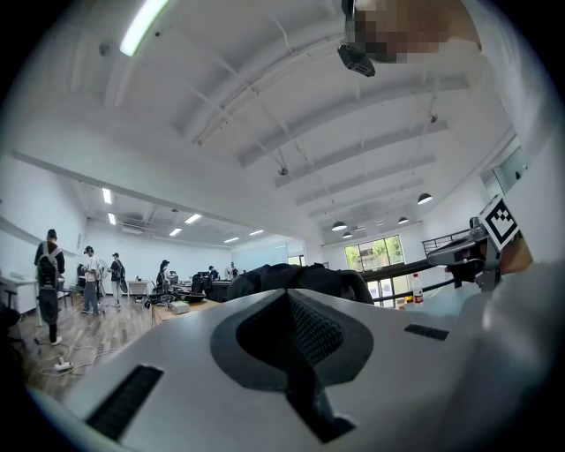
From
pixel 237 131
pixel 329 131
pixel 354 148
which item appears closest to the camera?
pixel 237 131

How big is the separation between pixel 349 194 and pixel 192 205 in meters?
5.252

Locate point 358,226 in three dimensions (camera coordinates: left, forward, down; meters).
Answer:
(-3.912, 6.401, 0.083)

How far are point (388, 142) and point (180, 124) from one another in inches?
182.24

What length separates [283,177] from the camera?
396.2cm

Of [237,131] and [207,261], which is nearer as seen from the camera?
[237,131]

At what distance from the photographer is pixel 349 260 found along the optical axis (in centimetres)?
636.8

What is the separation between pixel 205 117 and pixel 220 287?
266.5 centimetres

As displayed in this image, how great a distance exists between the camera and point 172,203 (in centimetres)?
157.7

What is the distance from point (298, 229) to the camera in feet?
16.808

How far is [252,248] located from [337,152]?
4960mm

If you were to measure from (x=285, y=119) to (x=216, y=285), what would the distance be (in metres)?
3.123

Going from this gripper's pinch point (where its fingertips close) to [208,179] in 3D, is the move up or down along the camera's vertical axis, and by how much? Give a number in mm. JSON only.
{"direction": "up", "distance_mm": 871}

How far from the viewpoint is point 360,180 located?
4.218 m

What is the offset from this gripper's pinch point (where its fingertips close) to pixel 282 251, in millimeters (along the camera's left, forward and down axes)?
(34, 5503, 1071)

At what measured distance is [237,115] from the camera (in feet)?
5.836

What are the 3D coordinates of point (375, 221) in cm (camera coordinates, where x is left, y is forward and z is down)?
(-483.4, 620.4, -19.5)

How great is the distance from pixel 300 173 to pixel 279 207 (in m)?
1.225

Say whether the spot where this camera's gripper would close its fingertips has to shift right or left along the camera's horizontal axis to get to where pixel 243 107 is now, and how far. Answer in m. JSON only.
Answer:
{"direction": "left", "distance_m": 0.587}

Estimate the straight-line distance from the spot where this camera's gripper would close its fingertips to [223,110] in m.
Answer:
2.126

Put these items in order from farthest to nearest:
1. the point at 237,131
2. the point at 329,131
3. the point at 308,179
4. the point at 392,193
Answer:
1. the point at 392,193
2. the point at 308,179
3. the point at 329,131
4. the point at 237,131

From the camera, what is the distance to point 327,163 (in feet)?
11.099

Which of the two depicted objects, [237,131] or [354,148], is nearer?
[237,131]

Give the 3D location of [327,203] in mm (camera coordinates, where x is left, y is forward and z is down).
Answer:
(-1913, 5548, -923)

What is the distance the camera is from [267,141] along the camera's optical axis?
2.514 m

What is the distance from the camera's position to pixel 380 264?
595.2 centimetres
